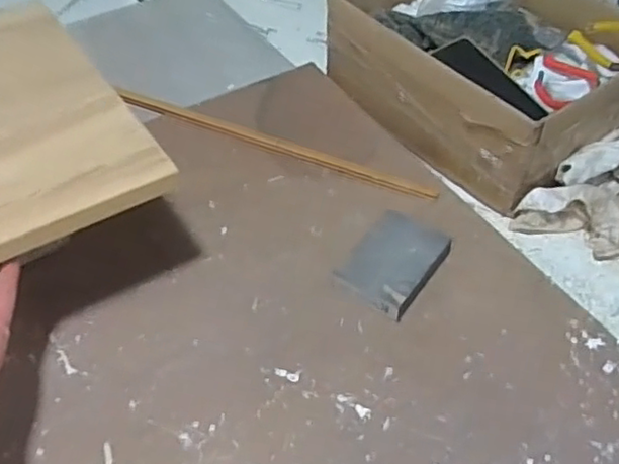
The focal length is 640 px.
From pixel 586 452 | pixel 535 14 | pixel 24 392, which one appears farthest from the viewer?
pixel 535 14

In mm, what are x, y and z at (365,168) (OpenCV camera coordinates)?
(62, -69, 695)

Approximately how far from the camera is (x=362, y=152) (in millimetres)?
716

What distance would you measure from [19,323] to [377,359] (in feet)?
0.991

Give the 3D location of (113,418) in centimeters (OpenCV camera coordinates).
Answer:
(-15.0, 14.4, 50.5)

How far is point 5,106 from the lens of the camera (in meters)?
0.580

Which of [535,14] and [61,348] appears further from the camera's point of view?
[535,14]

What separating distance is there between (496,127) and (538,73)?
15.1cm

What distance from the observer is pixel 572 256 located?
24.25 inches

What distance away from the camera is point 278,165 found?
2.301 feet

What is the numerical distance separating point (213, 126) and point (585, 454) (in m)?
0.501

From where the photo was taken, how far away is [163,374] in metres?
0.532

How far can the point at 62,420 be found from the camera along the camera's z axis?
506 mm

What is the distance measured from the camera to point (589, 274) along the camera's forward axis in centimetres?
60.0

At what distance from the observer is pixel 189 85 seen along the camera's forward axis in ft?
3.071

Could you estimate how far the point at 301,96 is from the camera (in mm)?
787

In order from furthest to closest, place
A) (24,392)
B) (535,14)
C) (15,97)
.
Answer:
(535,14)
(15,97)
(24,392)

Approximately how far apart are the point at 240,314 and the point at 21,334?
0.181m

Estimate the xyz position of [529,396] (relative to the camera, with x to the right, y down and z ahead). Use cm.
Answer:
(17.6, 13.2, 50.3)

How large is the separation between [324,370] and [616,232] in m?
0.320

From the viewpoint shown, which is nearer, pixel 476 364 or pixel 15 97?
pixel 476 364

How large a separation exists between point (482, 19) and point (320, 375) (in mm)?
463

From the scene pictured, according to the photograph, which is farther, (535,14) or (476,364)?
(535,14)
